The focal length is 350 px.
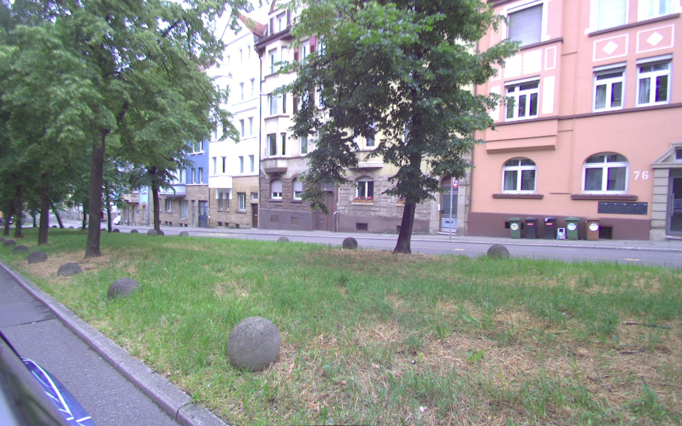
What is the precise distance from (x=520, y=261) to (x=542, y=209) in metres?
11.5

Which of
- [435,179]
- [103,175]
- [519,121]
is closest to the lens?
[435,179]

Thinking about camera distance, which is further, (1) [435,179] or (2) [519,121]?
(2) [519,121]

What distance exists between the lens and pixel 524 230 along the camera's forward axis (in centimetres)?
1548

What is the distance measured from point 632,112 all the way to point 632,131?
0.71m

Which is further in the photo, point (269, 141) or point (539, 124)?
point (269, 141)

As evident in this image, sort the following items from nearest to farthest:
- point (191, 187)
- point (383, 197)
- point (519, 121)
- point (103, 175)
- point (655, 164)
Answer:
point (655, 164) < point (519, 121) < point (383, 197) < point (103, 175) < point (191, 187)

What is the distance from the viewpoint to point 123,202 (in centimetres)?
5024

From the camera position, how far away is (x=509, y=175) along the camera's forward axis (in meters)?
16.5

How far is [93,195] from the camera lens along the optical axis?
22.5m

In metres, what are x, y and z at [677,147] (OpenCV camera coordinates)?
(12.42, -2.27, 12.88)

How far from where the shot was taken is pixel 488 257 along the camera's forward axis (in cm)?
611

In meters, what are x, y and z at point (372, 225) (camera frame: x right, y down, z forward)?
(2.21, 0.81, 21.41)

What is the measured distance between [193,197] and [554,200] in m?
32.4

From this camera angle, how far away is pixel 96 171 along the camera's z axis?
2261 centimetres

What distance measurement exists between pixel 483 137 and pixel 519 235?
500 centimetres

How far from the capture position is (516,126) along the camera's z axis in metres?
15.9

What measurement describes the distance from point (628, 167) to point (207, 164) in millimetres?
30900

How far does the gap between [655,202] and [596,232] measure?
216 cm

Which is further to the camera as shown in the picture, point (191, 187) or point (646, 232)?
point (191, 187)

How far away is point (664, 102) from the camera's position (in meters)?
12.9

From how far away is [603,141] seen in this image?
14.1 metres

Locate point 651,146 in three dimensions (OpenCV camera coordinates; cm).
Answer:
(1167, -235, 1310)
